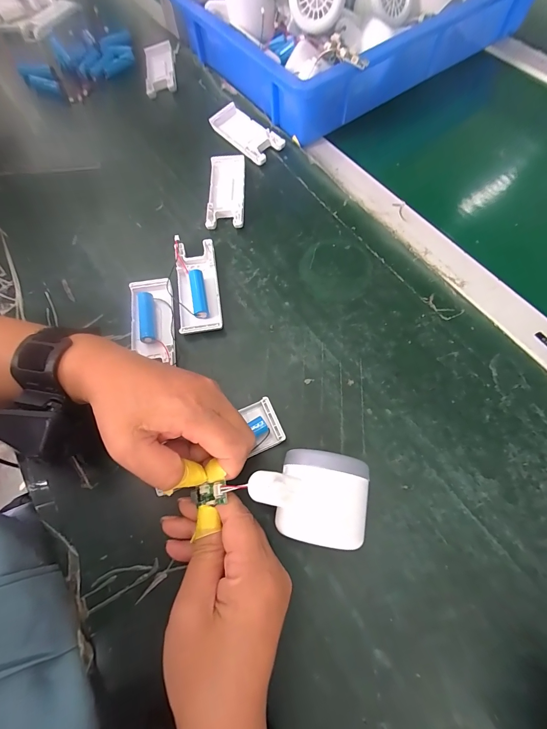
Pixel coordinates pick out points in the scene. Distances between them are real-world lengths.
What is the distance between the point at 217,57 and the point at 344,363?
519 mm

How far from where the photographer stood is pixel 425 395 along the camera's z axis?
0.28m

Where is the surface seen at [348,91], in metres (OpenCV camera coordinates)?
(0.083, -0.302, 0.361)

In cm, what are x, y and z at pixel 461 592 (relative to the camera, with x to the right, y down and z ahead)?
(13.2, 15.9, 22.9)

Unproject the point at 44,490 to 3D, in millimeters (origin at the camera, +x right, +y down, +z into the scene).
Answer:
(-183, 101, 261)

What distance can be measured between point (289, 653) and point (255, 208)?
40.0 cm

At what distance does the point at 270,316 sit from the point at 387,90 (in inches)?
13.26

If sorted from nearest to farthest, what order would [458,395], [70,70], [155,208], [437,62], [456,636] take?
[456,636] < [458,395] < [155,208] < [437,62] < [70,70]

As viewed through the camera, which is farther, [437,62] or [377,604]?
[437,62]

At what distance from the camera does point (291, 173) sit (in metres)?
0.39

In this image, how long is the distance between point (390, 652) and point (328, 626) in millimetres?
42

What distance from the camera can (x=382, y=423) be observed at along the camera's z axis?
0.902 feet

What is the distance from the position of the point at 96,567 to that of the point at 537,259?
3.114ft

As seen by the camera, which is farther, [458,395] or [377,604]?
[458,395]

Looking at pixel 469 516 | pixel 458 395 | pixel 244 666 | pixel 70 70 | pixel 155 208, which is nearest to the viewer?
pixel 244 666

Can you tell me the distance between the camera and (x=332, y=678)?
212 mm

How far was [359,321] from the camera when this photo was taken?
312mm

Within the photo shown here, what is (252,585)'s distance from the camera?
0.18 metres

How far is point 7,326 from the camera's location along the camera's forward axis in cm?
24.9

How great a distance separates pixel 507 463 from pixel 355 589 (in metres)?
0.15

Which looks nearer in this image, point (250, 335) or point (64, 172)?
point (250, 335)

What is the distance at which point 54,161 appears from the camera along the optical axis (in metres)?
0.40

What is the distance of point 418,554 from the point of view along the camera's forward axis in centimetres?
23.9
